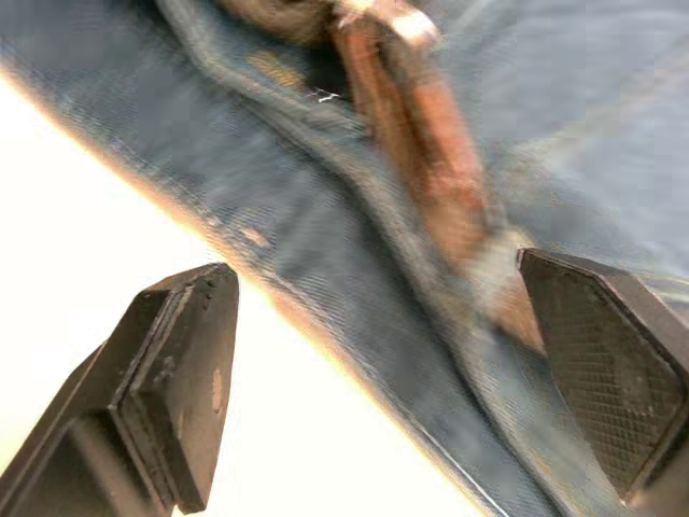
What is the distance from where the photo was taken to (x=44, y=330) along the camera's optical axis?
0.386 ft

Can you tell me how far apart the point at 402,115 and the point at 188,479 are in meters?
0.11

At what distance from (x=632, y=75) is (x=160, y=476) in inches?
10.55

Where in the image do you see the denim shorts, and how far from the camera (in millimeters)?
(355, 322), 136 millimeters

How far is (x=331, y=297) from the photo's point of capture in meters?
0.14

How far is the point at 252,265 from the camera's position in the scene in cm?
13.6

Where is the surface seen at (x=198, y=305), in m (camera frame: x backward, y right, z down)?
(-0.073, -0.025, 0.009)

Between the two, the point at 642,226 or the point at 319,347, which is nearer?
the point at 319,347

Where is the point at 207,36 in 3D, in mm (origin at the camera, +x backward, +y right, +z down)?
(-147, -48, -78)

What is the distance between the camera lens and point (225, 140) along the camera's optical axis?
5.76 inches

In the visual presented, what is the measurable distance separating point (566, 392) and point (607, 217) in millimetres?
126

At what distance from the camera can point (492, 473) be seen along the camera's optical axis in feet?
0.42

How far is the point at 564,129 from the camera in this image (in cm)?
18.9

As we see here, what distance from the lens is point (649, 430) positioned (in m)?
0.06

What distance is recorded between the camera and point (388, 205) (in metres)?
0.14

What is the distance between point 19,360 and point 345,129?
0.12 metres

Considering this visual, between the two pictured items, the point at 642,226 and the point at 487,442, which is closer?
the point at 487,442
